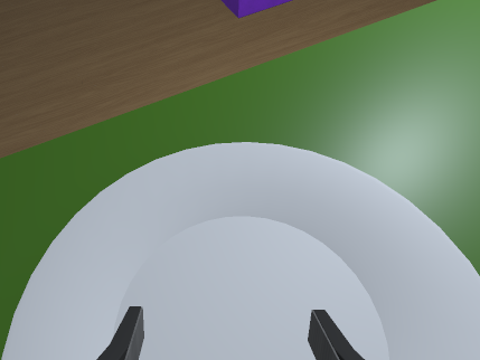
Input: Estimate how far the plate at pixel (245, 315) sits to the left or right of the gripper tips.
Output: 14 millimetres to the right
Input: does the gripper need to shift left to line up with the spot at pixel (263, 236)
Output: Nope
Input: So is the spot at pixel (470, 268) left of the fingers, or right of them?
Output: Right
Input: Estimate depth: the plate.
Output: ~174 millimetres
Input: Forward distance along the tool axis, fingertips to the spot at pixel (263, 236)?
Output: ~74 millimetres
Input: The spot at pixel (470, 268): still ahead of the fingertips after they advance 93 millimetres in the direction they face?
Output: Nope
